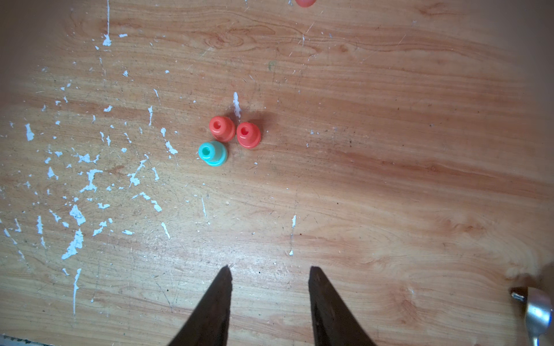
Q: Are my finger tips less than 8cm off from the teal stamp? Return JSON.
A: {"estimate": false}
